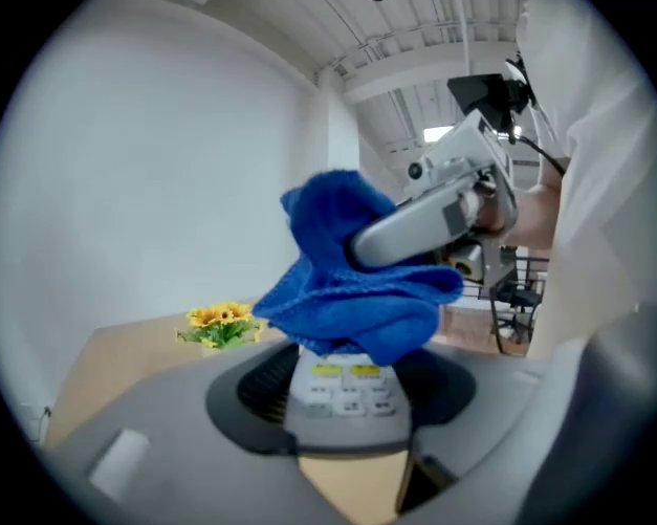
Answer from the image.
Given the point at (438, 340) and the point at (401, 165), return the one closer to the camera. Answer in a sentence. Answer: Comparing the point at (438, 340) with the point at (401, 165), the nearer to the camera is the point at (438, 340).
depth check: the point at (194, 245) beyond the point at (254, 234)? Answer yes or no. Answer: no
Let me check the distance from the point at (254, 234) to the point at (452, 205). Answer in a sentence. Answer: As the crow flies, the point at (254, 234) to the point at (452, 205) is 101.6 cm.
